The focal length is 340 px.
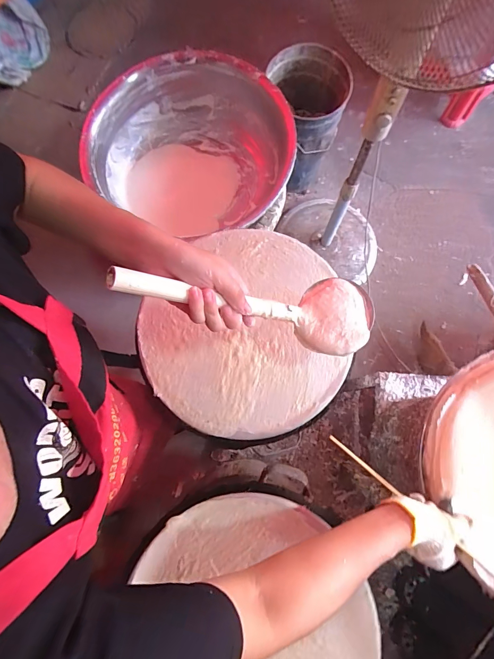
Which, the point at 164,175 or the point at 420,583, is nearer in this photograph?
the point at 164,175

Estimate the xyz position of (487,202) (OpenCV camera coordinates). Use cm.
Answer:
(116.1, -61.1, 165.7)

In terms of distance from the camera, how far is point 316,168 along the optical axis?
1.550 meters

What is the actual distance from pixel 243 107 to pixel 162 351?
2.458 feet

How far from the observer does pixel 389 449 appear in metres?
0.771

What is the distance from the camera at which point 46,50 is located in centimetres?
175.5

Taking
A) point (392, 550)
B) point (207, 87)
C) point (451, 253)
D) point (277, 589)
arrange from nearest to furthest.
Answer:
point (277, 589), point (392, 550), point (207, 87), point (451, 253)

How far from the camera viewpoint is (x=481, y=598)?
3.383 ft

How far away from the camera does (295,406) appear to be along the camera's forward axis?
22.67 inches

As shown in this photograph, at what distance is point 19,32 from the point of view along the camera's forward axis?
169.5cm

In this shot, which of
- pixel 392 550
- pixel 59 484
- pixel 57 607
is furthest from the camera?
pixel 392 550

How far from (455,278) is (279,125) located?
1.111m

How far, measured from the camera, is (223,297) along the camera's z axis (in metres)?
0.348

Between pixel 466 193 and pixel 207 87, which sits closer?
pixel 207 87

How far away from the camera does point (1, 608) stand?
17.9cm

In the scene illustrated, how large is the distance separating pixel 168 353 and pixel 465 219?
1.639 meters

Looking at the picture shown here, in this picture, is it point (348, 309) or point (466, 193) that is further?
point (466, 193)

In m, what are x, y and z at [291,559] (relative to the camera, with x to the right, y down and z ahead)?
(0.047, 0.242, 0.361)

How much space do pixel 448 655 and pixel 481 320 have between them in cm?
114.5

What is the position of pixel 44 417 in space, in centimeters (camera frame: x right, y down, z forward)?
(-15.9, 6.9, 27.1)

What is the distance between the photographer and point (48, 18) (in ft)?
5.759

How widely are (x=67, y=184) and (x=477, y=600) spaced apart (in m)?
1.473

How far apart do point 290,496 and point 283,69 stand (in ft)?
4.705
